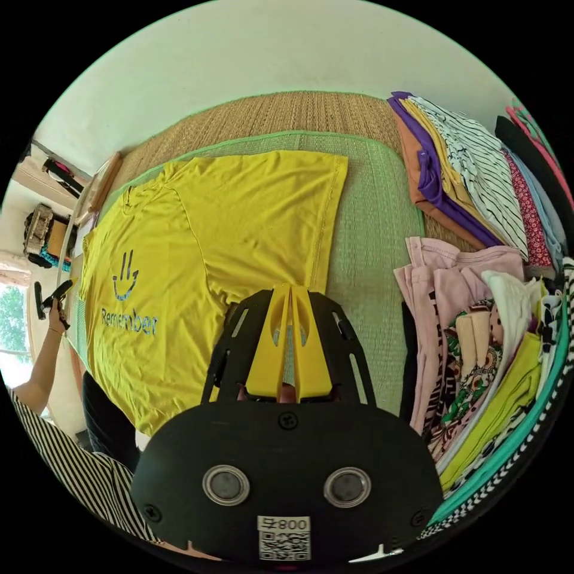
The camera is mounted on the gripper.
How far away does pixel column 218, row 309 sit from the point where this was shot? Roughly is fine. -> Roughly 10 in from the viewpoint.
Need to know the nearer one: pixel column 156, row 260 or pixel column 414, row 399. -> Pixel column 414, row 399.
what is distance of pixel column 426, row 271 to the camera
Roughly is fine. -> It's about 7 in away.
Now find how far pixel column 332, row 177 is from pixel column 156, row 260. Roughly is fine. -> It's about 15 in.
Pixel column 324, row 259 closer than 7.4 in to the lens? (Y/N) -> N.
Estimate the camera's range to pixel column 332, row 177. Roughly is fine. -> Looks like 10 in.
